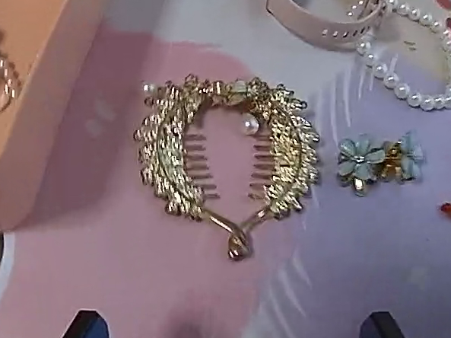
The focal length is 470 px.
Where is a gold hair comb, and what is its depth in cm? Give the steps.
Position in the image: (173, 157)
Edge pixels: (140, 163), (318, 173)
Size in the image = sqrt((318 - 140)^2 + (173 - 163)^2) = 178 px
Real size ≈ 7.0 cm
Distance = focal length * real size / size in the image = 470 * 7.0 / 178 = 18.5 cm
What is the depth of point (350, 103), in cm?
20.8
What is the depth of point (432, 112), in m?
0.22
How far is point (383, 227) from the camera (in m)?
0.19
